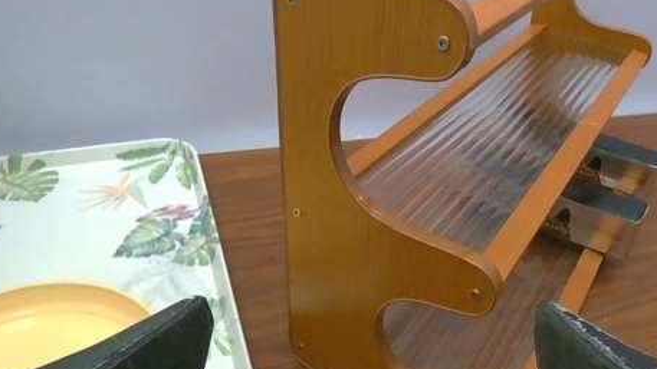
The yellow plate at pixel (7, 333) lies ahead of the gripper tips, along the gripper axis, by 144 millimetres.
In this image, the yellow plate at pixel (7, 333) sits on the gripper's left.
